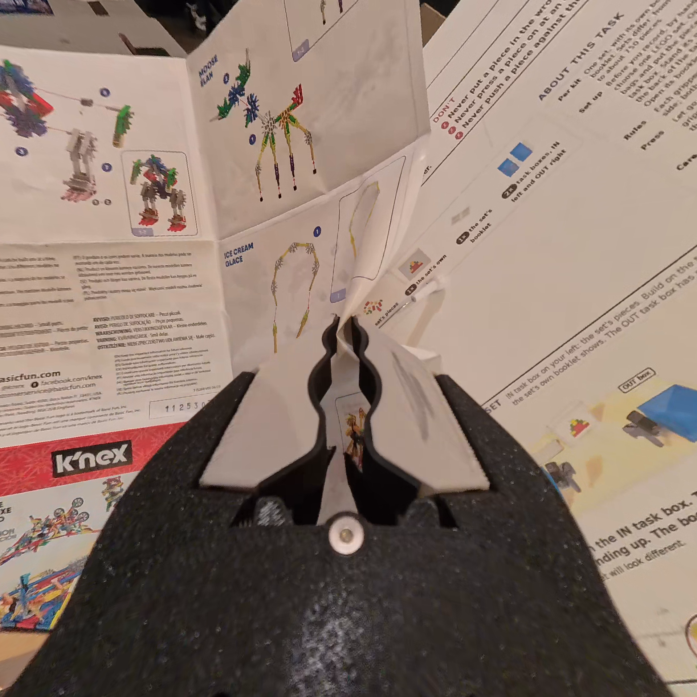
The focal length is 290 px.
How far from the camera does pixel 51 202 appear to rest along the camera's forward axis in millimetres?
201

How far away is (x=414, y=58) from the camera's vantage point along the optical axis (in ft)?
0.41

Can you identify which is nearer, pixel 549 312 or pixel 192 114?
pixel 549 312

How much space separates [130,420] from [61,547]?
0.09 m

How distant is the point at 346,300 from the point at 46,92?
0.25 metres

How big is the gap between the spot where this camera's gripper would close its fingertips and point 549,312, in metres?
0.11

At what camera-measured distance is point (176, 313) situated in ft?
0.61

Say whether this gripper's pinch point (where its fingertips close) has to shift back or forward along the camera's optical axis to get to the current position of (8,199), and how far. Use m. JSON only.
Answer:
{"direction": "forward", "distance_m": 0.048}

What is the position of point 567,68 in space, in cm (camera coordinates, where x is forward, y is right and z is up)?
(16.2, 12.1, 15.6)

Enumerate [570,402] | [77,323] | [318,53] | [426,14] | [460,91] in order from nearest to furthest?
[318,53], [570,402], [460,91], [77,323], [426,14]

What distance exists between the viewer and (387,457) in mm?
70

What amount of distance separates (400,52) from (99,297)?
274mm

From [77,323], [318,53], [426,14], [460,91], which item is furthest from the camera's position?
[426,14]

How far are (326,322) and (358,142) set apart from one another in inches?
3.50

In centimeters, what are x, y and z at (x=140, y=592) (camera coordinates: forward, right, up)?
(4.5, -3.2, -3.7)

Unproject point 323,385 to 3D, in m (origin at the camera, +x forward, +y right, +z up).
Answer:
(0.102, -0.009, -0.013)

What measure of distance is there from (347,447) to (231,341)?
10.0cm

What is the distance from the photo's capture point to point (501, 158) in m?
0.18

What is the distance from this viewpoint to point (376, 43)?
0.409 feet

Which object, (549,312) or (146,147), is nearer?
(549,312)

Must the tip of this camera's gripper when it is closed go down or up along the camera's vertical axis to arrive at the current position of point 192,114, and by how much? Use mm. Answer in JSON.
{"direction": "up", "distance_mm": 141}

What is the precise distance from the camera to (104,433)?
0.23 m

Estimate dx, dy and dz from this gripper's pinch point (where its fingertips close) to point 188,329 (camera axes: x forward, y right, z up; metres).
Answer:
(0.036, -0.104, -0.002)

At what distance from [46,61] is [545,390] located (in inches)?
14.78

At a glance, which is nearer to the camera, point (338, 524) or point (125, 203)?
point (338, 524)

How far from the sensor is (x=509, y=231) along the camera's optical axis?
0.17 meters

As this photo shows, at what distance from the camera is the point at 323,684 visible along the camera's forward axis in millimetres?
37
